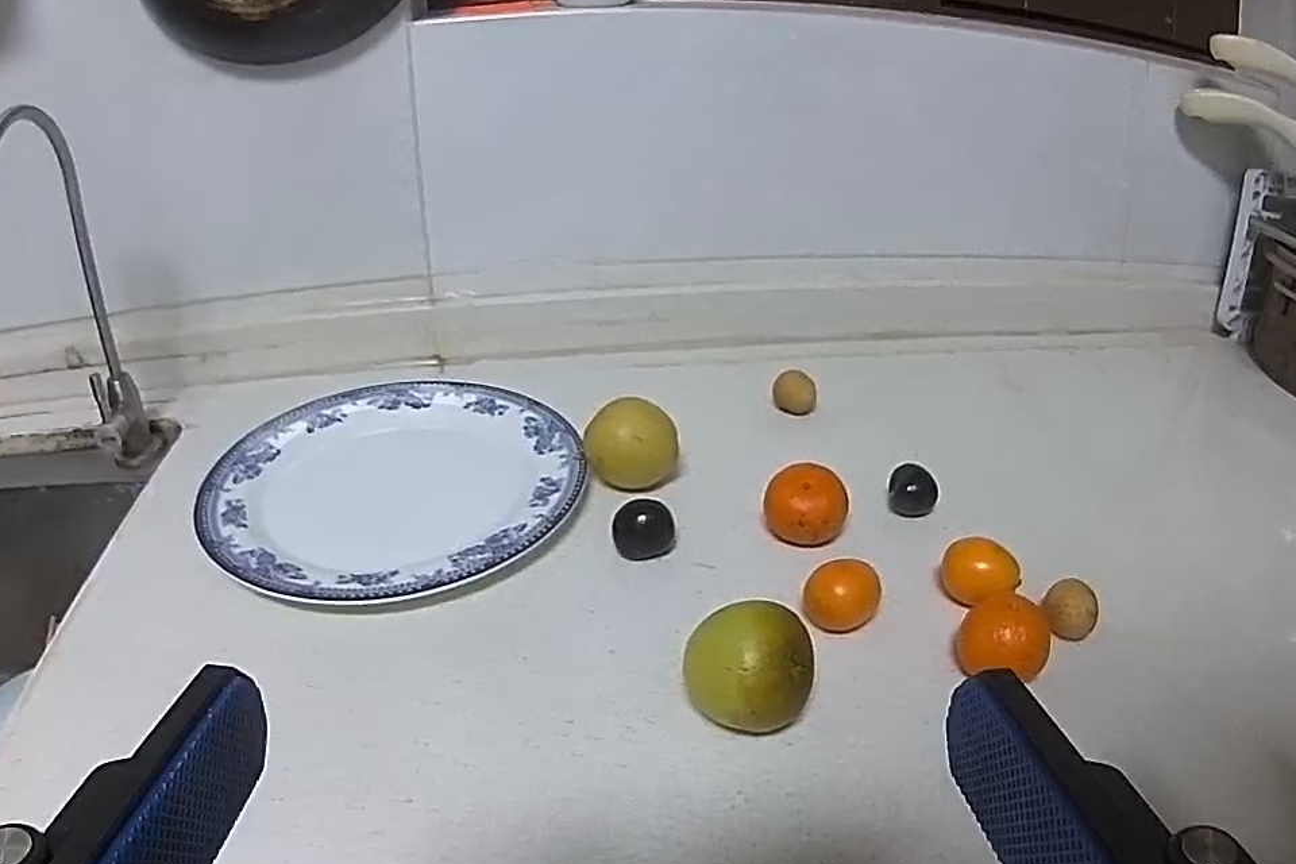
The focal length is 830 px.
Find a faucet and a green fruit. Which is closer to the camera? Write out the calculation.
Faucet: pixel (131, 438), depth: about 51.2 cm
Green fruit: pixel (747, 663), depth: about 27.8 cm
Depths: 27.8 < 51.2
Closer: green fruit
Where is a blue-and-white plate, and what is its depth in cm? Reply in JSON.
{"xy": [409, 486], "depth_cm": 44.6}
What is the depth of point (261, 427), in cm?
49.0
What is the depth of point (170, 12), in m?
0.44
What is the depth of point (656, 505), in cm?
39.2
